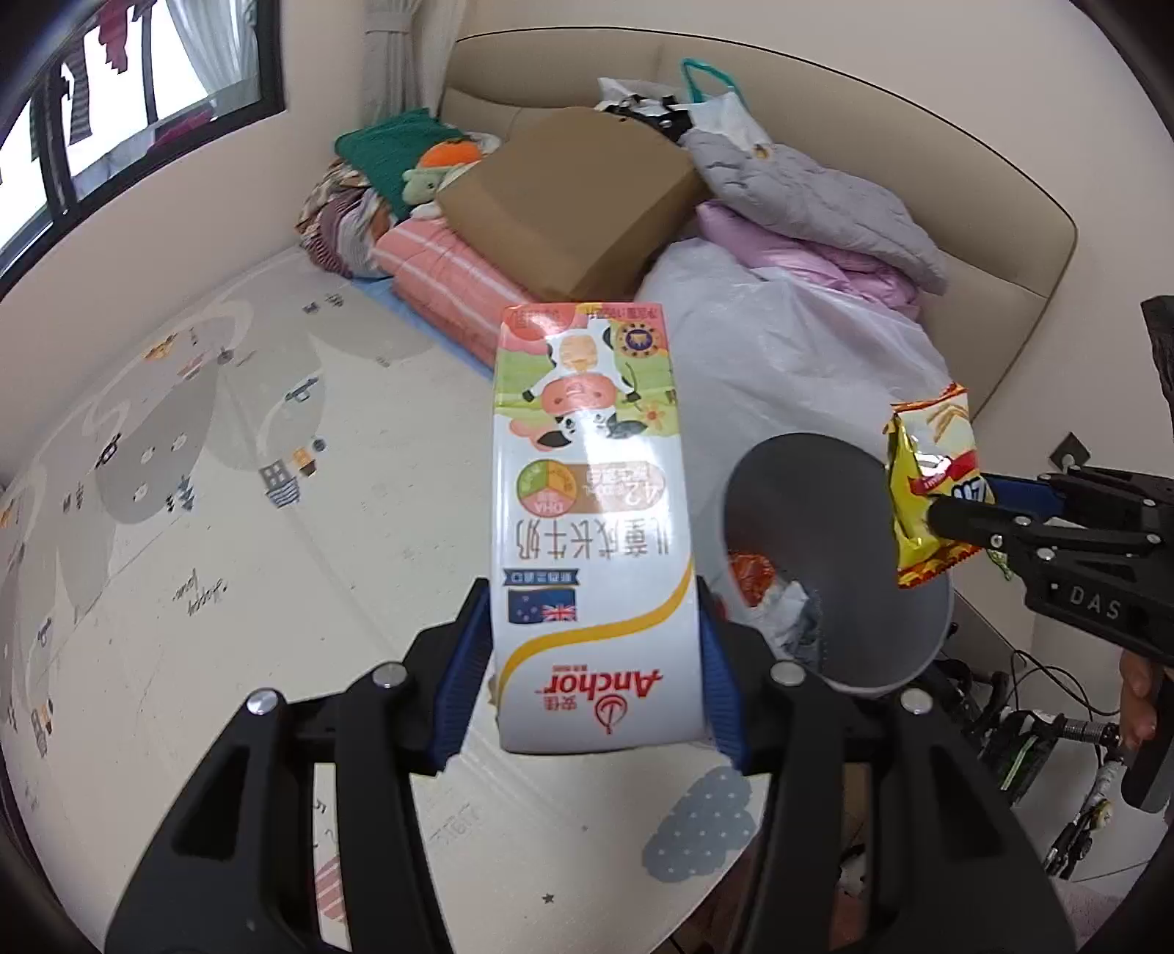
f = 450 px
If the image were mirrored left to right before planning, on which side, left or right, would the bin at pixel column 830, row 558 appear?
Left
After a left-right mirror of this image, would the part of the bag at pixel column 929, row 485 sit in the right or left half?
Left
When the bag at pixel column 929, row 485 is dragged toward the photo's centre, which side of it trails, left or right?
Right
